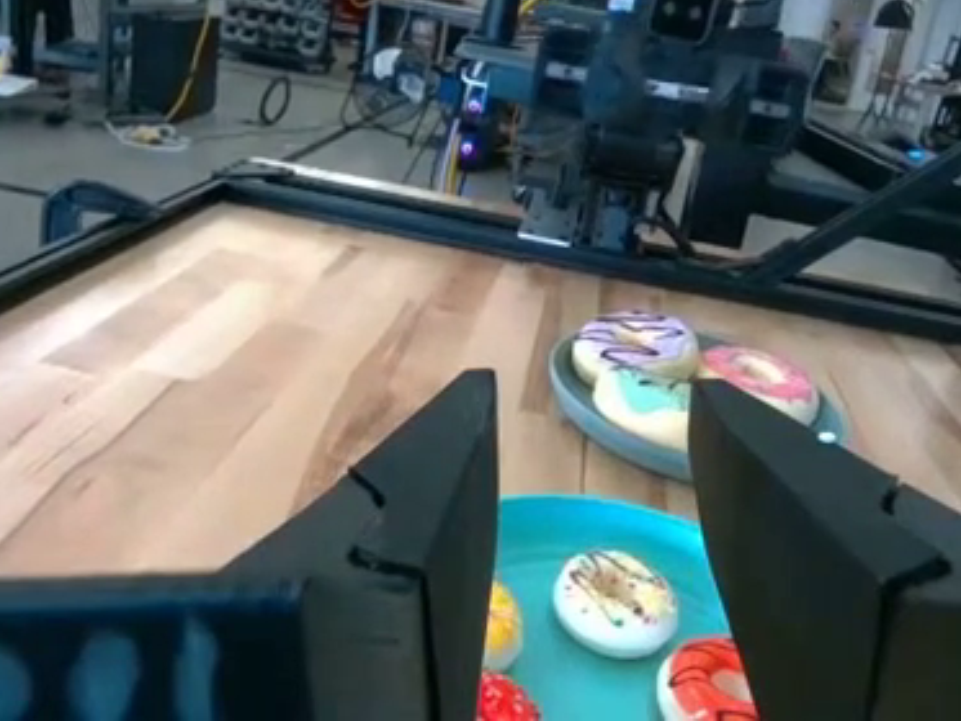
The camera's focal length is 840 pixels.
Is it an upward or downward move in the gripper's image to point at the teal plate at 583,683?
down

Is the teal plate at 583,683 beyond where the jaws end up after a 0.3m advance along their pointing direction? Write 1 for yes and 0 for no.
0

